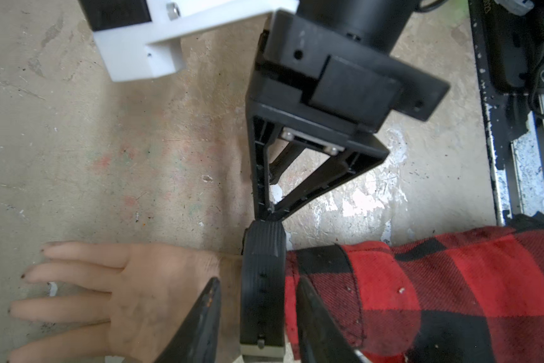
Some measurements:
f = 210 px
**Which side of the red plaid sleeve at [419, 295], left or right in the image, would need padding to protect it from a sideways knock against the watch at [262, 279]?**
left

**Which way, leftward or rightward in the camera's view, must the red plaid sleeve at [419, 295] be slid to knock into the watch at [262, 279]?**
leftward

